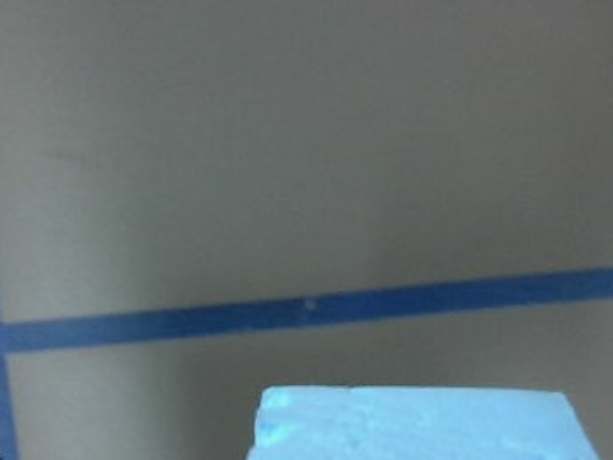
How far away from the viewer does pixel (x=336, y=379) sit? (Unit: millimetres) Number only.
278
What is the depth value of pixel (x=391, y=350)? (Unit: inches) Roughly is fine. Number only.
11
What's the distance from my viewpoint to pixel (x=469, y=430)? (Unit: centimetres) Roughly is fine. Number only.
15
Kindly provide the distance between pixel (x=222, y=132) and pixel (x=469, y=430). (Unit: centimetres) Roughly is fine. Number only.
15
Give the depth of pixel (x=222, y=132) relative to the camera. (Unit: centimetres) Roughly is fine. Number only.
27
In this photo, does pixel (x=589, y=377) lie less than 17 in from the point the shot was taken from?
yes
